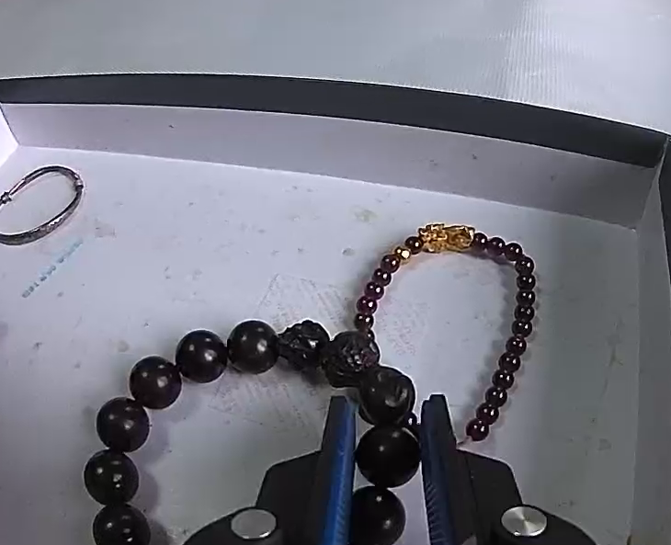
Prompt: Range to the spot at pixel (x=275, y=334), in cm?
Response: 15.3 centimetres

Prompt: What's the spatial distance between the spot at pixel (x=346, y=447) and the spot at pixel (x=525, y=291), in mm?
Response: 84 millimetres

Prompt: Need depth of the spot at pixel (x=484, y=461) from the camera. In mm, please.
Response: 91 millimetres

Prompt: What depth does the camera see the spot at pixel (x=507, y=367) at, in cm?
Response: 14.4 centimetres

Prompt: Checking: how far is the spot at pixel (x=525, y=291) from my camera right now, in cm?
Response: 15.9 centimetres

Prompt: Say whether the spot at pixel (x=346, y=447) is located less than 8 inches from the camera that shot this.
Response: yes

